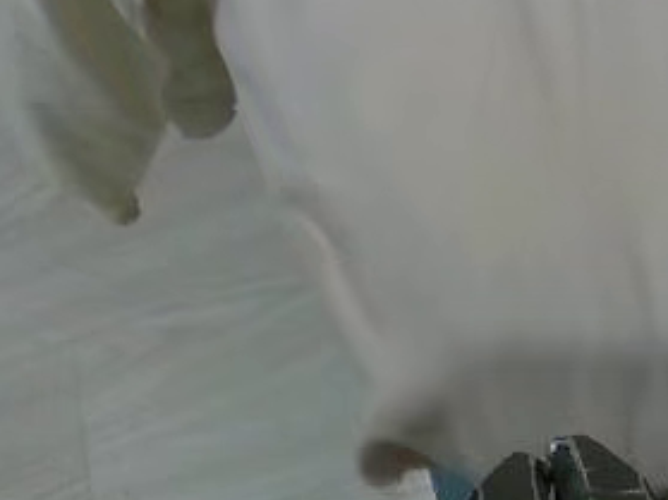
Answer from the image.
The camera is separated from point (475,61) by 19.7 cm.
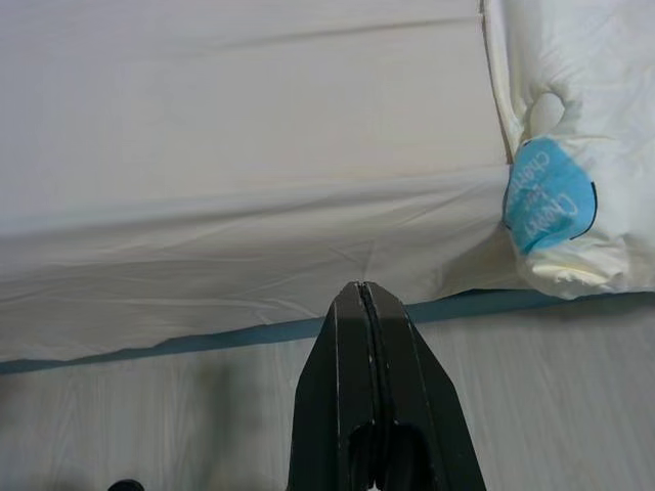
The camera is separated from point (427,363) by 7.7 cm.
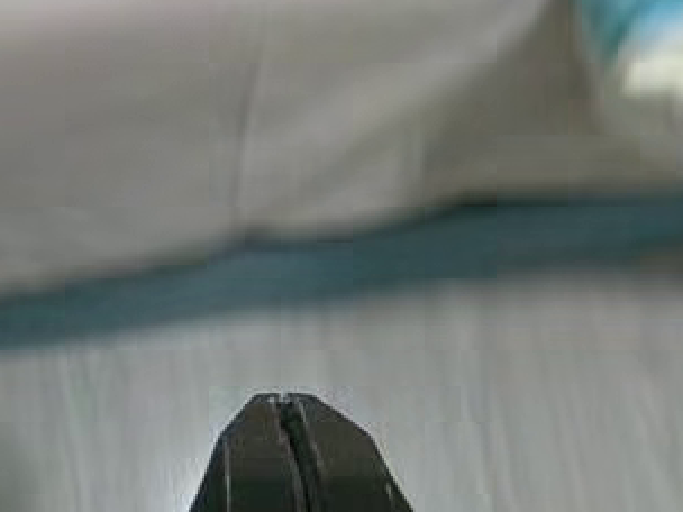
The camera is separated from point (277,423) by 9.4 cm.
